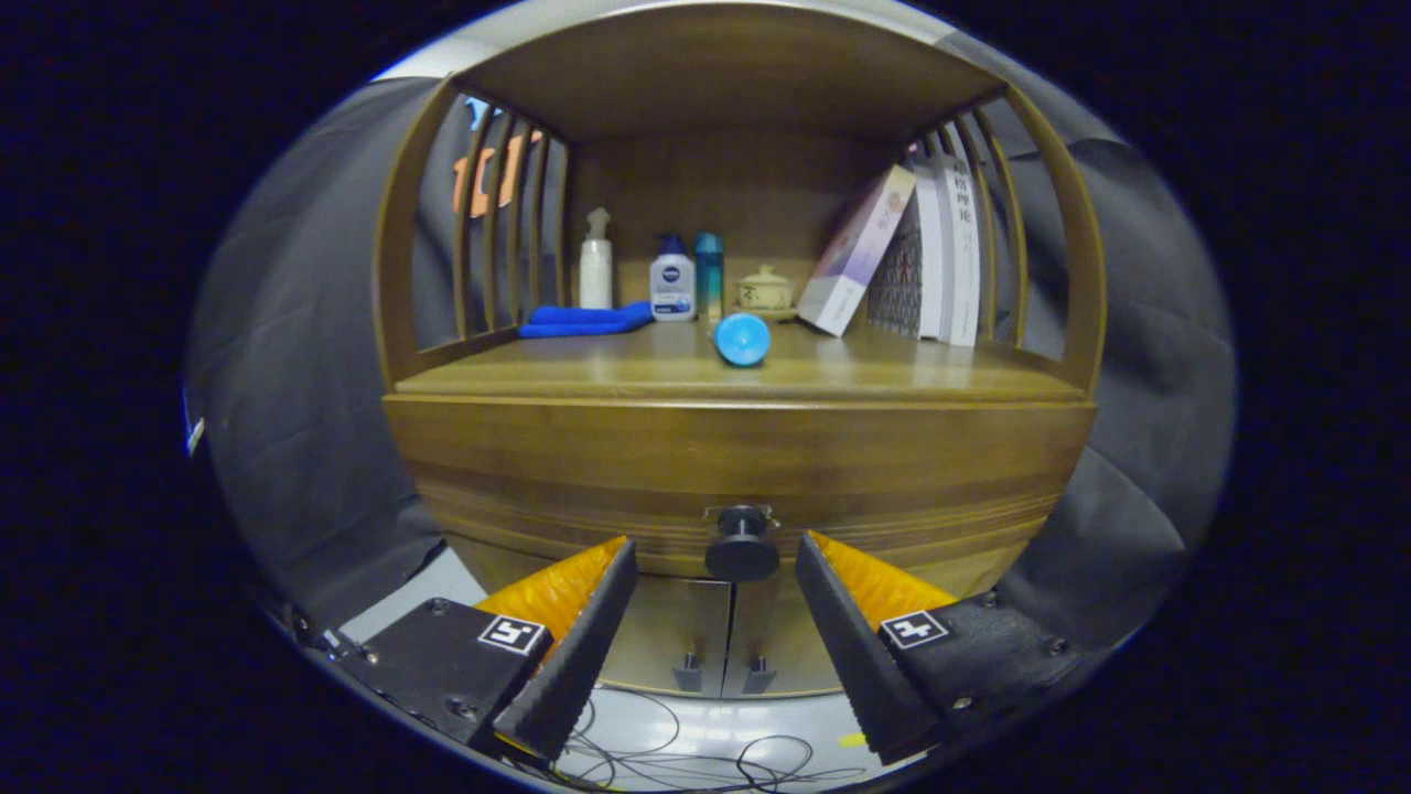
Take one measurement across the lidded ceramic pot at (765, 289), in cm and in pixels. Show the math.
Actual span ~ 7.1 cm
Opposite edges: (736, 290), (795, 290)
Span in the image = 795 - 736 = 59 px
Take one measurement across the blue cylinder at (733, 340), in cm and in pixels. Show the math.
Actual span ~ 3.2 cm
Opposite edges: (713, 340), (769, 340)
Span in the image = 769 - 713 = 56 px
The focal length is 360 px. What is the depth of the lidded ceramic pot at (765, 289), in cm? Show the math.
Distance = focal length * actual span / span in the image = 360 * 7.1 / 59 = 43.3 cm
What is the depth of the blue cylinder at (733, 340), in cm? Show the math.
Distance = focal length * actual span / span in the image = 360 * 3.2 / 56 = 20.6 cm
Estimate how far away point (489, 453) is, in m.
0.184
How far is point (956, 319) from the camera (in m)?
0.300
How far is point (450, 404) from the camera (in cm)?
17.5
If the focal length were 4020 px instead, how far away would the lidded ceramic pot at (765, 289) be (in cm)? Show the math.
Distance = focal length * actual span / span in the image = 4020 * 7.1 / 59 = 483.8 cm
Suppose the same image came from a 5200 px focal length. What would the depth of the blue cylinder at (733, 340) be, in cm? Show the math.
Distance = focal length * actual span / span in the image = 5200 * 3.2 / 56 = 297.1 cm
